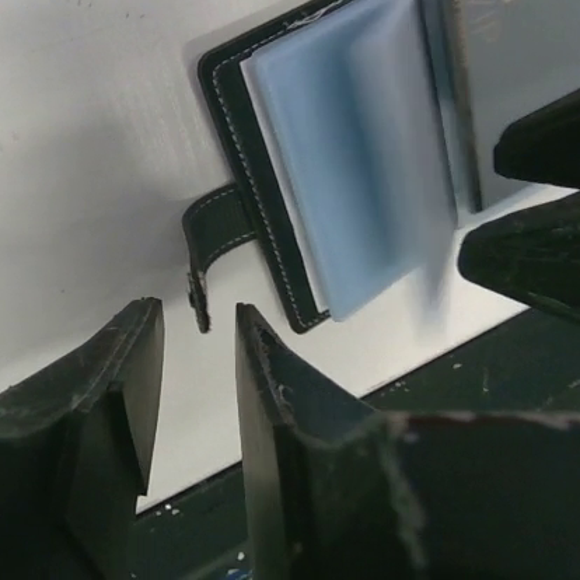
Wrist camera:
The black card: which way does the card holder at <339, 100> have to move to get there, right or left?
right
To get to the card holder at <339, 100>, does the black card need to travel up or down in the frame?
down
